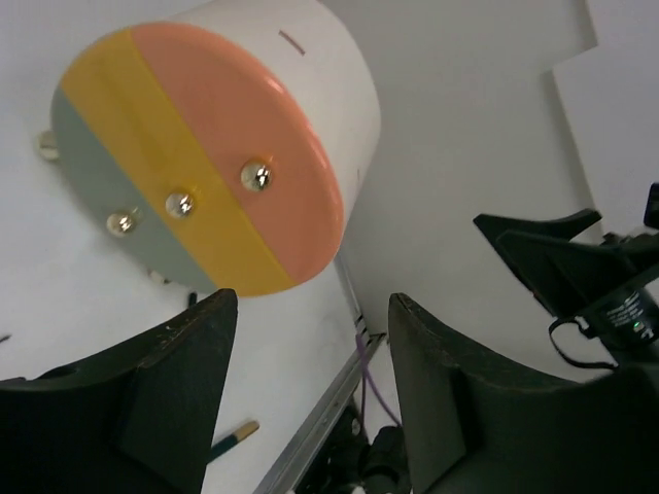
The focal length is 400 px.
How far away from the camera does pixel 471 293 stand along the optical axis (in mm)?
791

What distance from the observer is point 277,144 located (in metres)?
0.261

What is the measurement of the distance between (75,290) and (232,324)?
28.0 centimetres

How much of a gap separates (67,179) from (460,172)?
60.2cm

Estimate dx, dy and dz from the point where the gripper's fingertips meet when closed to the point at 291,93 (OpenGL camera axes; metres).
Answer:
(-0.015, 0.115, -0.096)

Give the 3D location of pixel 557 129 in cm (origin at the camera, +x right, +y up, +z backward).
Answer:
(36.4, 19.5, -62.5)

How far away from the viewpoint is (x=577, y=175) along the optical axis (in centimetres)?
63.2

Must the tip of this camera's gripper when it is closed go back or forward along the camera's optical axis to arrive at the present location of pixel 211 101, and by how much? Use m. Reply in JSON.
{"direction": "forward", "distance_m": 0.104}

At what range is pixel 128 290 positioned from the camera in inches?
15.54

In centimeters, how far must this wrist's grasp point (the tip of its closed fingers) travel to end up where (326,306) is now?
56.5

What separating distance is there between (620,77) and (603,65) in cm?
2.8

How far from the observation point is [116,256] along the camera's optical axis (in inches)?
15.37

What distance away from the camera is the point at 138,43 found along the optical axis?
0.242m

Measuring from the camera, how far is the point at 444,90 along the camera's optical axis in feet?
2.246

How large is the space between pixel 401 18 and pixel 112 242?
23.12 inches

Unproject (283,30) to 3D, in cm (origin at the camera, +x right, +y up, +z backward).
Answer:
(-2.9, 15.6, -28.0)

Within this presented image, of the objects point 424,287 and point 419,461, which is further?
point 424,287

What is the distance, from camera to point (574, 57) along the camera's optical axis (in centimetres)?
58.2

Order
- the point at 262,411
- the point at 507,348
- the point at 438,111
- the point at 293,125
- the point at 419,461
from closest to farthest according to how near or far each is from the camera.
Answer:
1. the point at 419,461
2. the point at 293,125
3. the point at 262,411
4. the point at 438,111
5. the point at 507,348

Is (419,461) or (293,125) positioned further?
(293,125)

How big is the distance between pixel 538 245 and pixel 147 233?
1.064 feet

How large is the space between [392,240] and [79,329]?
59.9 cm

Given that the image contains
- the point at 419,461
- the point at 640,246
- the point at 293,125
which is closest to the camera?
the point at 419,461

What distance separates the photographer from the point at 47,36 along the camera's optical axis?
0.368m

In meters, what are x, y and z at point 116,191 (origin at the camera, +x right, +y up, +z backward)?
(-0.172, 0.051, -0.329)

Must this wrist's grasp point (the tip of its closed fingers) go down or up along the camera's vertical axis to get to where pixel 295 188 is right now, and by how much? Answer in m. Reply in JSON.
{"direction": "up", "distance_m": 0.062}

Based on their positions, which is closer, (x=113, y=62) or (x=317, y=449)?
(x=113, y=62)
